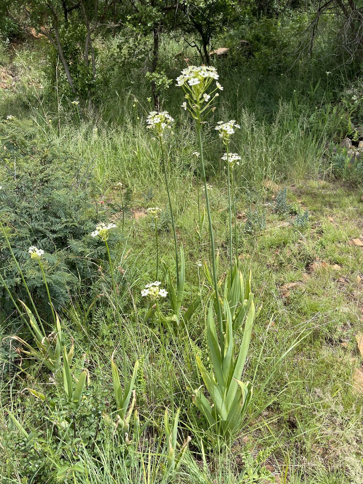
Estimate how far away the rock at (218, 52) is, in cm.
698.4
